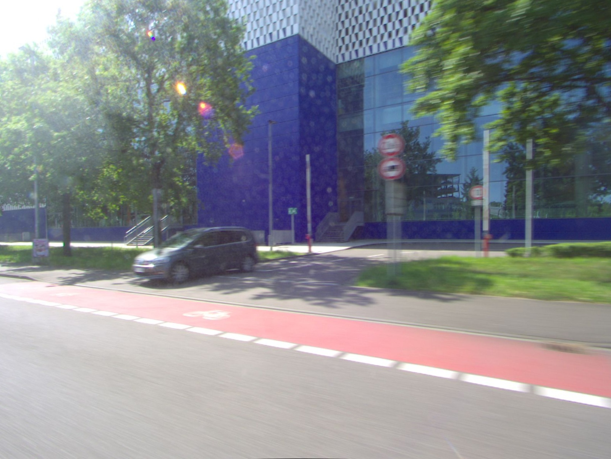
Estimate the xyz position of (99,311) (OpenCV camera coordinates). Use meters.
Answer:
(-4.30, 1.64, 7.74)

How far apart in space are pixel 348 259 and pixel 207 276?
8.47 metres

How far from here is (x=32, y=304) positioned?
851 centimetres

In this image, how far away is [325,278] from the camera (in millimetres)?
11704

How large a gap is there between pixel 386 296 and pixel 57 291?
9.23m

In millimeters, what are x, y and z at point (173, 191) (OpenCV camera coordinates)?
(-7655, -2113, 21678)

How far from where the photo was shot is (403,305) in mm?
7817

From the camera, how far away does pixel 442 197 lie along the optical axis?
3264cm

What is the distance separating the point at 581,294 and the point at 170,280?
10961 millimetres

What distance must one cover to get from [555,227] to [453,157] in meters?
21.1

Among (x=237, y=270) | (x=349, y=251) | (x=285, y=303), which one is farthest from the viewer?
(x=349, y=251)

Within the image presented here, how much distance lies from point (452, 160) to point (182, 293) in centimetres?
937

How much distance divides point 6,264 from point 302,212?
20.2 m

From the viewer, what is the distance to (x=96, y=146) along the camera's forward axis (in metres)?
18.6

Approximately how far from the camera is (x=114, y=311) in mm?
7752

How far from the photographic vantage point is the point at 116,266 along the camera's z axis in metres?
15.6

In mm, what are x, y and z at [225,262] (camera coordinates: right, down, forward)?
(-2751, 1076, 12755)

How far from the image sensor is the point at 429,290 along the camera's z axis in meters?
9.02

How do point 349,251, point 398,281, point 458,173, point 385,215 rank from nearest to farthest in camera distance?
point 398,281
point 349,251
point 458,173
point 385,215

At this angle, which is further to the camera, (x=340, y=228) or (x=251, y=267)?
(x=340, y=228)

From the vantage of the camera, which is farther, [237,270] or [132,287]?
[237,270]

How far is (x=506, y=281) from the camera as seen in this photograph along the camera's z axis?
9.29 m
